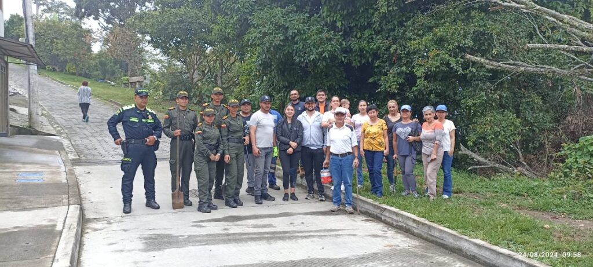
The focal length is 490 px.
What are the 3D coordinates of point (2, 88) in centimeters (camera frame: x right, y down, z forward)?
(-869, -132, 1459)

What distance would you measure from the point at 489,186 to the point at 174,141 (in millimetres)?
5673

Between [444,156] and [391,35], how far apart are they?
14.9 ft

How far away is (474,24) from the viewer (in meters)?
11.0

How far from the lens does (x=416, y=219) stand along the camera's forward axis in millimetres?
6770

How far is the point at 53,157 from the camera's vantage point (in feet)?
38.8

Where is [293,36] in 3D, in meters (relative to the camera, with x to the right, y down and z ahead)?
(-0.06, -2.32, 11.85)

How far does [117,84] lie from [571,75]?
121ft

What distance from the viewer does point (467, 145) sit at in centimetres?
1260

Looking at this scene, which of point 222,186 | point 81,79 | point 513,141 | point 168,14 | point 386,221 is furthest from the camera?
point 81,79

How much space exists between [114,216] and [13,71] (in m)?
41.9

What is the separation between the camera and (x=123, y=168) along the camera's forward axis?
25.2 ft

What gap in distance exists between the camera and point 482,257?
5.58 metres

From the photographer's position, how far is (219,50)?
20.8 metres

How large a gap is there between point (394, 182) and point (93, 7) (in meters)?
39.5

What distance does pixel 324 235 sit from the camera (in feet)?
21.4

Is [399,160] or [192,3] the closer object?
[399,160]

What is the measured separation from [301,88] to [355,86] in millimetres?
1726

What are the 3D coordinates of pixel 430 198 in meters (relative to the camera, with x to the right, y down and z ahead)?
(2.21, 1.08, 8.14)

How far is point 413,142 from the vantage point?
8.40 m

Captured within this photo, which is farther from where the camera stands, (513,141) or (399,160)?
(513,141)

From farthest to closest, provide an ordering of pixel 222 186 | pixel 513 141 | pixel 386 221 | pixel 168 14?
pixel 168 14
pixel 513 141
pixel 222 186
pixel 386 221
